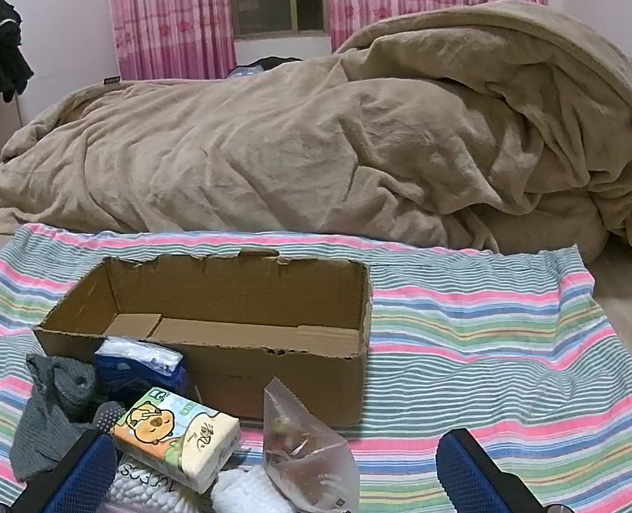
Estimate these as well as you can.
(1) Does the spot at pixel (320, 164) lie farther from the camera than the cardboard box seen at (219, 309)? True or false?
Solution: True
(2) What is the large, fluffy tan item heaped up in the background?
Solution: It is a thick blanket or comforter.
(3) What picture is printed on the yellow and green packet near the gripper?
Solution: It has a cartoon bear printed on it.
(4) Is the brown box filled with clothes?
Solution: No, the part of the box's inside that can be seen looks empty.
